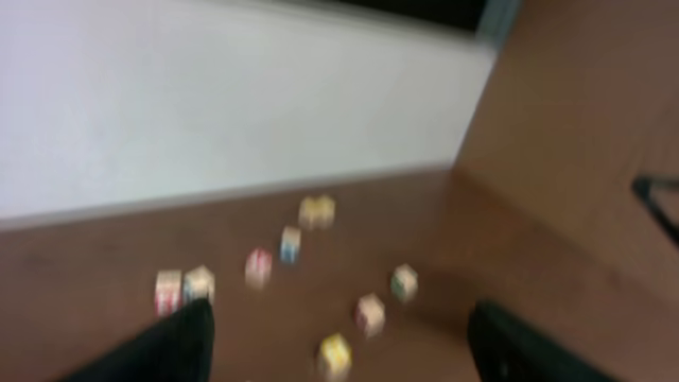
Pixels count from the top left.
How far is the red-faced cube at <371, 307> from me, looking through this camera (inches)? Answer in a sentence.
I'd say 20.0 inches.
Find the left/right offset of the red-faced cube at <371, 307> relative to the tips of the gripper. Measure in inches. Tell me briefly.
Around 1.7 inches right.
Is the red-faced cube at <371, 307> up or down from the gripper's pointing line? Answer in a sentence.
Move the gripper down.
